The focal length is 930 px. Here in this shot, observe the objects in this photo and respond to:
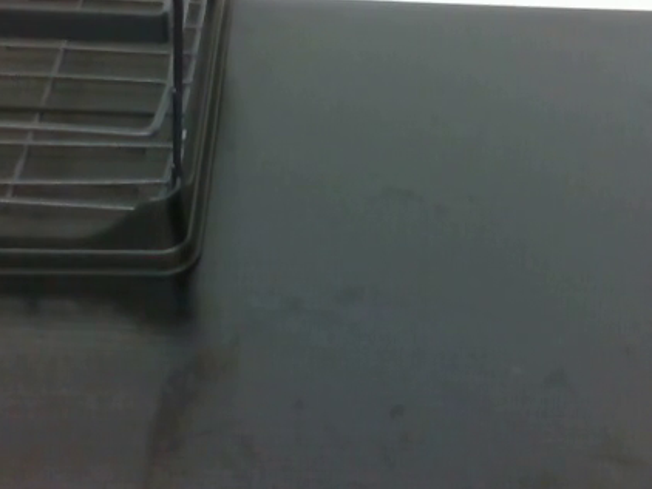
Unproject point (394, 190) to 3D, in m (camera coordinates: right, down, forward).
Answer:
(0.033, -0.026, 0.444)

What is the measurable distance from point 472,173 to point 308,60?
0.404 feet

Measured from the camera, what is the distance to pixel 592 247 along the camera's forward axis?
424 mm

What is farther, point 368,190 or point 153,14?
point 368,190

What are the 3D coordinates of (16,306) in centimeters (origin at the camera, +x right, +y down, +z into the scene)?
(-12.2, 2.4, 37.7)

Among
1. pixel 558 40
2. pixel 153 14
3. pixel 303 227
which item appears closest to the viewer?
pixel 153 14

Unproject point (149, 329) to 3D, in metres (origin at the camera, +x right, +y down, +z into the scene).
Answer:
(-0.069, 0.033, 0.372)

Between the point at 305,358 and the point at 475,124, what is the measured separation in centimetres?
18.3

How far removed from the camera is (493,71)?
52.6 cm

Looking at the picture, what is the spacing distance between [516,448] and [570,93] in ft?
0.80

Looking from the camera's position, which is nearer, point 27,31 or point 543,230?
point 27,31

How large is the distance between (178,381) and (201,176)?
0.11 m

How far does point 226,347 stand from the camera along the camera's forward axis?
1.207 feet

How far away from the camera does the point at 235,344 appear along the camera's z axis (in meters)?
0.37

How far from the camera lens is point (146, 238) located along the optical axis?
0.39 m

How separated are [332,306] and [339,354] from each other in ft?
0.08

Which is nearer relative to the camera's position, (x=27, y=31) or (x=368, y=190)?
(x=27, y=31)

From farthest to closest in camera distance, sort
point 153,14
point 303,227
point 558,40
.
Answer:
point 558,40 → point 303,227 → point 153,14

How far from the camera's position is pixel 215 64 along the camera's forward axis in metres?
0.51

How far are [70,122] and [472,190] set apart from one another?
0.650ft

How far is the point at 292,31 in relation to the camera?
0.54 meters

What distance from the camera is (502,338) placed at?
381 mm

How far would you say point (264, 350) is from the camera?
368 mm
